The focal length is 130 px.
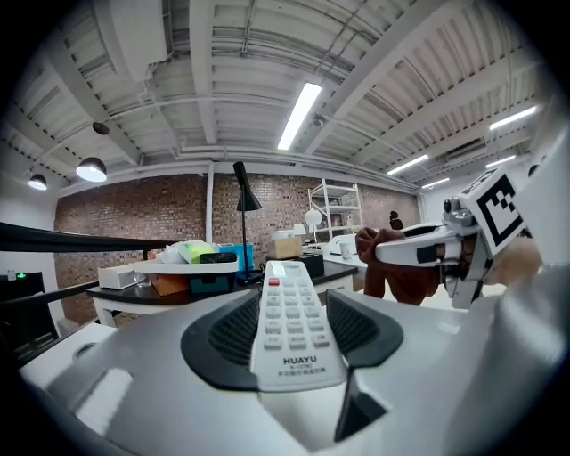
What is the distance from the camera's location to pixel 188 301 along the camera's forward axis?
31.9 centimetres

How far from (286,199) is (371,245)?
2.77 metres

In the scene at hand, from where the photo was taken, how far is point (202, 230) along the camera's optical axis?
7.417ft

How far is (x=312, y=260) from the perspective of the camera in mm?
520

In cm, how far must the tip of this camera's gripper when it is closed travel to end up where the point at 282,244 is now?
41.6

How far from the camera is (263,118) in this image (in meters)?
1.94

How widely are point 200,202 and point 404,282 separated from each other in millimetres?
2892

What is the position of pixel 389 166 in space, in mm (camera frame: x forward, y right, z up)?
(3585, 3269, 1902)

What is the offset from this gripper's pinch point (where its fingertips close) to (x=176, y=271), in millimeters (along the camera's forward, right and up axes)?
(224, -352, -87)

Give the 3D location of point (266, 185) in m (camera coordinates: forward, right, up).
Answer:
(2.768, -0.465, 0.843)

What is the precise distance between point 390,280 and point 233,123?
110.50 inches

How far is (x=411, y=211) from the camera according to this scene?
482.2cm

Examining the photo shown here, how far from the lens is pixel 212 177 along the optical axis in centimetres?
230.5

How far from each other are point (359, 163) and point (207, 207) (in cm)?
363.6

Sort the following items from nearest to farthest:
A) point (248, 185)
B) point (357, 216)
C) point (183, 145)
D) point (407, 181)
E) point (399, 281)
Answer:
1. point (399, 281)
2. point (248, 185)
3. point (183, 145)
4. point (357, 216)
5. point (407, 181)

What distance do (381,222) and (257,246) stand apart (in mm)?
3959

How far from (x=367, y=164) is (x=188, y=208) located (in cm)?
475.3

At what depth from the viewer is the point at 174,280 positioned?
1.178ft

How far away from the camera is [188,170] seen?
225.2cm

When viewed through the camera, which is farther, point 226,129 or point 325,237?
point 325,237

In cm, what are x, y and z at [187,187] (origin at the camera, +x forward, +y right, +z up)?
(225.2, -200.0, 75.2)

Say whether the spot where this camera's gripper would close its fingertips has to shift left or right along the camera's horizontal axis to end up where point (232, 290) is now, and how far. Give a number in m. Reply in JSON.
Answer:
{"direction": "left", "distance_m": 0.202}

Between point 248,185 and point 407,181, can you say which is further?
point 407,181

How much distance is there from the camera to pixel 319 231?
257.3 cm

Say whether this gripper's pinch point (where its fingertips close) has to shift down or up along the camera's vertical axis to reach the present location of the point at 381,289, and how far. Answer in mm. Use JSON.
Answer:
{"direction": "down", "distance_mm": 42}

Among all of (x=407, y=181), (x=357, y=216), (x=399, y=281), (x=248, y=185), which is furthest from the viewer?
(x=407, y=181)

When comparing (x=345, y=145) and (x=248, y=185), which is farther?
(x=345, y=145)
